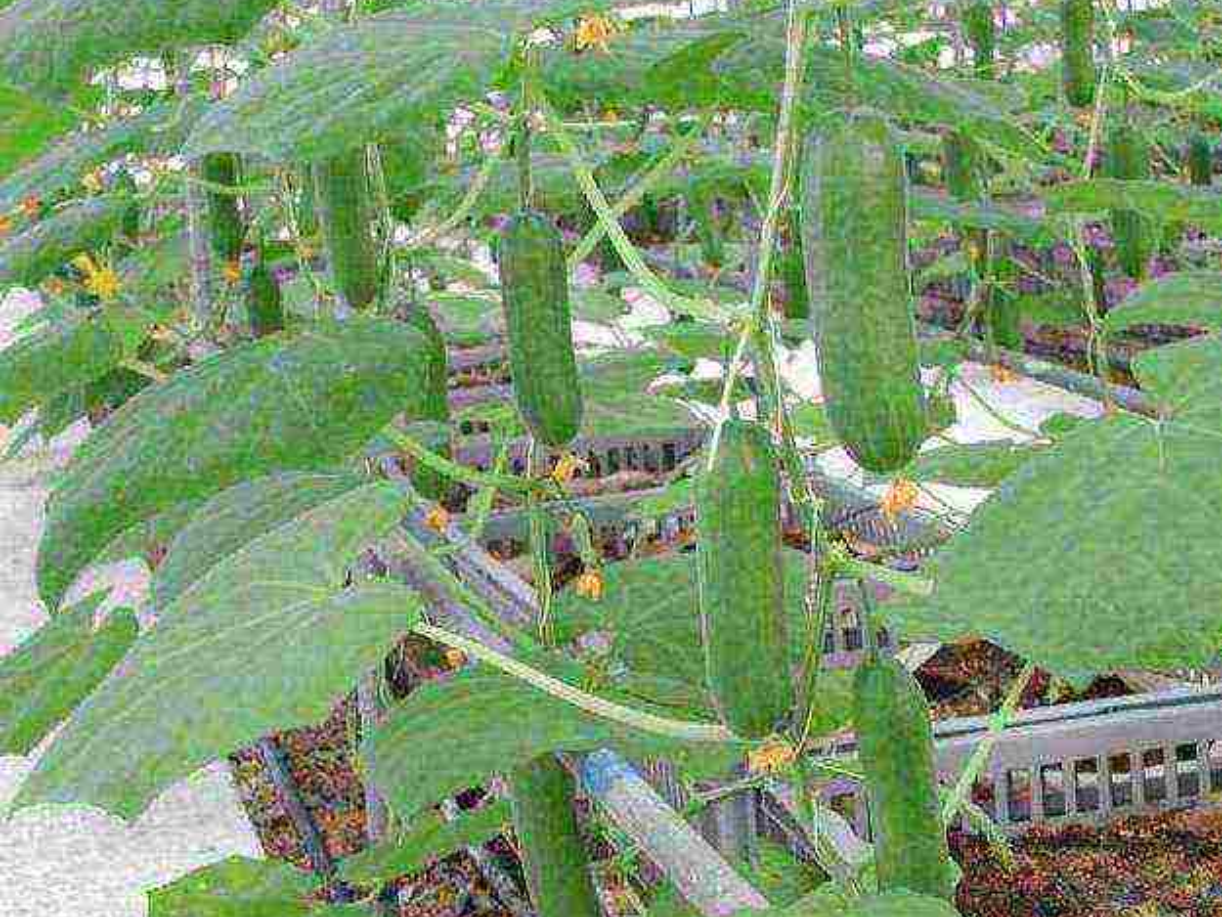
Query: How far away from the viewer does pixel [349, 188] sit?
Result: ~159 centimeters.
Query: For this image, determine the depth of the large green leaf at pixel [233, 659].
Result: ~127 centimeters.
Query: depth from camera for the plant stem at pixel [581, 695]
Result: ~137 centimeters.
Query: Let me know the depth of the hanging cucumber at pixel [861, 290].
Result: ~121 centimeters.
